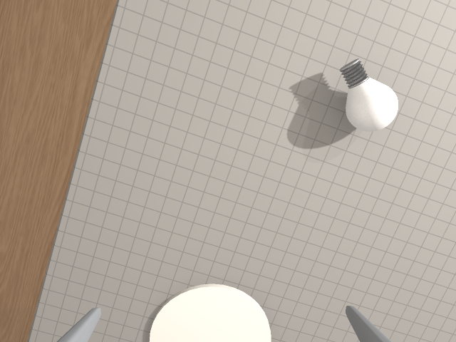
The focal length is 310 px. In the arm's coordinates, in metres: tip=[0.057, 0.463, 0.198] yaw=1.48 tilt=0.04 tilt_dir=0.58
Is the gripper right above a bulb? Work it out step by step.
Bulb: pixel (368, 99)
Where the gripper would land: (219, 205)
Gap right in the picture ~ 0.093 m
Gap up in the picture ~ 0.078 m
Picture right, in the arm's axes = (cos(yaw), sin(yaw)) = (cos(1.48), sin(1.48)) = (0.091, 0.996)
Picture up, in the arm's axes = (-sin(yaw), cos(yaw)) = (-0.996, 0.091)
Move = gap right * picture right + gap up * picture up = 0.093 * (0.091, 0.996) + 0.078 * (-0.996, 0.091) = (-0.069, 0.100) m
Goal = tip + move = (0.057, 0.463) + (-0.069, 0.100) = (-0.012, 0.563) m
Distance to move = sqrt((-0.069)**2 + 0.100**2) = 0.121 m
Lined up (within 0.02 m)? 0.121 >= 0.02, so no
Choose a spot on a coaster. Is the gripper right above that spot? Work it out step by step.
Coaster: pixel (210, 317)
Where the gripper would land: (219, 205)
Gap right in the picture ~ -0.008 m
Gap up in the picture ~ -0.093 m
Picture right, in the arm's axes = (cos(yaw), sin(yaw)) = (cos(1.48), sin(1.48)) = (0.091, 0.996)
Picture up, in the arm's axes = (-sin(yaw), cos(yaw)) = (-0.996, 0.091)
Move = gap right * picture right + gap up * picture up = -0.008 * (0.091, 0.996) + (-0.093) * (-0.996, 0.091) = (0.092, -0.016) m
Goal = tip + move = (0.057, 0.463) + (0.092, -0.016) = (0.149, 0.447) m
Distance to move = sqrt(0.092**2 + (-0.016)**2) = 0.093 m
Lined up (within 0.02 m)? 0.093 >= 0.02, so no
